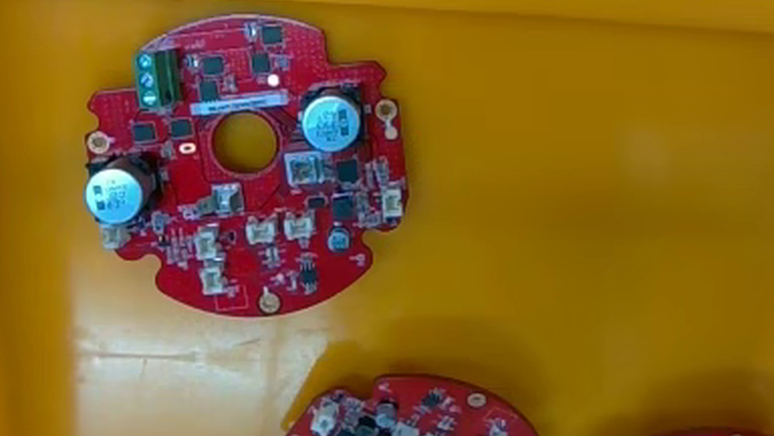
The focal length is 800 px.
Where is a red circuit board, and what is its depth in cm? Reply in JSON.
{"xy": [196, 208], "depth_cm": 23.6}
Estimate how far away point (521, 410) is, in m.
0.28
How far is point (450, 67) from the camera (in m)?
0.24
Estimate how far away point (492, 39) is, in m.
0.23
